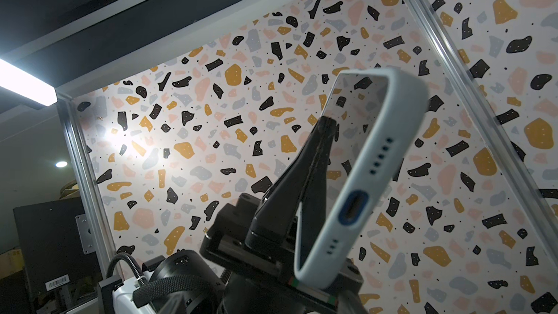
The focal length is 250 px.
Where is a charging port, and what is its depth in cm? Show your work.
Pixel: (358, 197)
Edges: (343, 225), (361, 190)
Span in pixels = √((361 − 343)² + (225 − 190)²) = 39 px
Physical span ≈ 1.1 cm
Depth = focal length × physical span ÷ span in pixels = 250 × 1.1 ÷ 39 = 7.1 cm
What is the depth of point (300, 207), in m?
0.145
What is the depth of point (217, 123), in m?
0.716
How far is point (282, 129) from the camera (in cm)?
69.9
